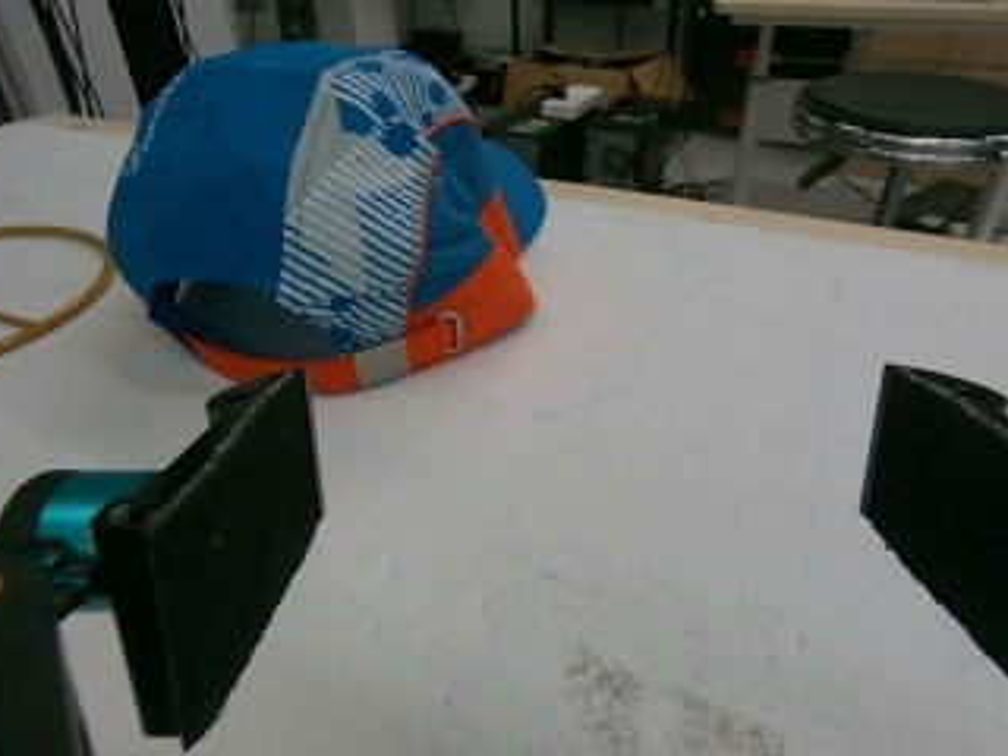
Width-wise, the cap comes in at 121 mm.
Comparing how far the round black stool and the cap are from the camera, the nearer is the cap.
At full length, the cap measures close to 194 mm.
